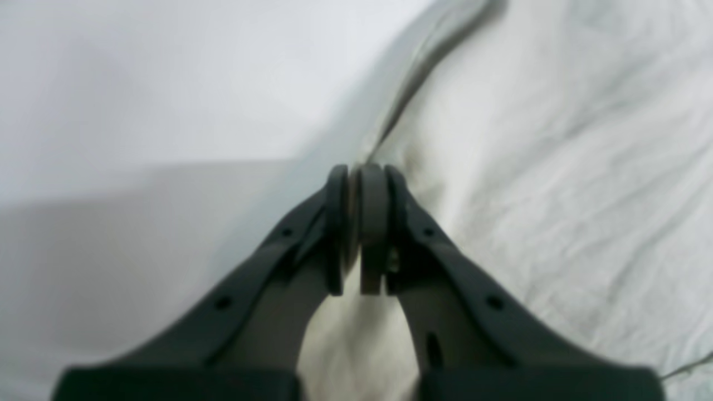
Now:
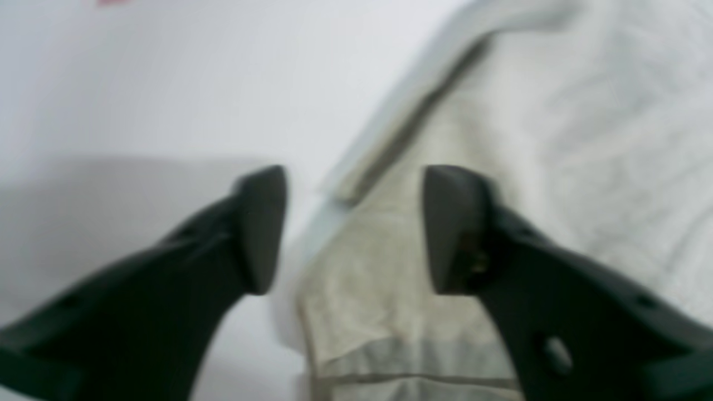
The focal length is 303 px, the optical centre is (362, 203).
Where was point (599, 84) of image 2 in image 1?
[522, 108]
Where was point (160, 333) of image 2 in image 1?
on the gripper
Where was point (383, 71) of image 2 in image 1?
[275, 107]
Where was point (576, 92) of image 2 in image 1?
[498, 117]
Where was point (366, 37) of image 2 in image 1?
[249, 67]
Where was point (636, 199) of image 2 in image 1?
[569, 228]
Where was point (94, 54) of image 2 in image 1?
out of view
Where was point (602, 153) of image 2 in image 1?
[531, 183]
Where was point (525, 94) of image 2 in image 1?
[443, 124]
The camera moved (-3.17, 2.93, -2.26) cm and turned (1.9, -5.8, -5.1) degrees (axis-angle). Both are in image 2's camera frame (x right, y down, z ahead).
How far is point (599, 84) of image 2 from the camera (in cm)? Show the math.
Same point in image 1: (522, 108)
Lens distortion: small
With the camera's turn undone = (522, 108) rotated by (-1.9, 5.8, 5.1) degrees = (570, 130)
Parallax in y = 130 - 84 = 46 px
Pixels from centre = 130 - 203 = -73 px
Depth = (focal length * move down - pixels from centre * move ahead) / parallax = (303 * 2.93 - (-73) * (-2.26)) / 46 = (887.79 - 164.98) / 46 = 722.81 / 46 = 15.7 cm
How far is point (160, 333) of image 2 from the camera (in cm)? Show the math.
Same point in image 1: it moves with the camera, so can't triangulate
Depth: about 6.2 cm
